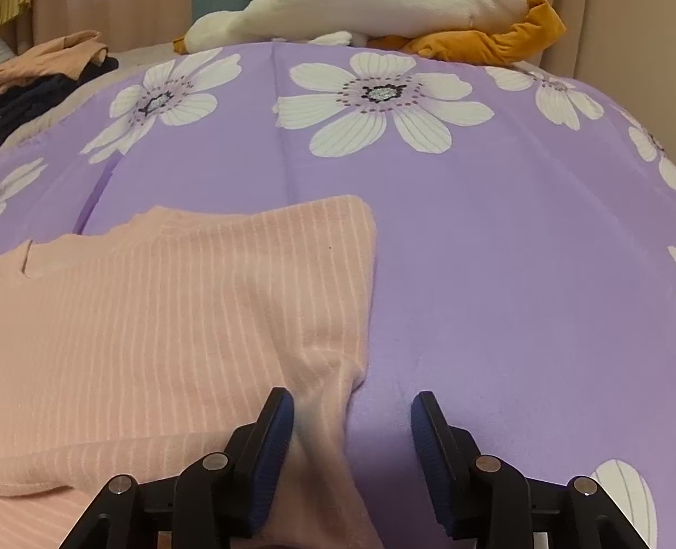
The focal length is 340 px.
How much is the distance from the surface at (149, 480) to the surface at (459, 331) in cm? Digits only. 12.6
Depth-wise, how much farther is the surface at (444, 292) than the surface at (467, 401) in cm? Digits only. 4.0
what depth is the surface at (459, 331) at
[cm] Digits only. 13.0
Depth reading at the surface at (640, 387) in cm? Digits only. 10.3
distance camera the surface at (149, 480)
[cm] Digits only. 7.4
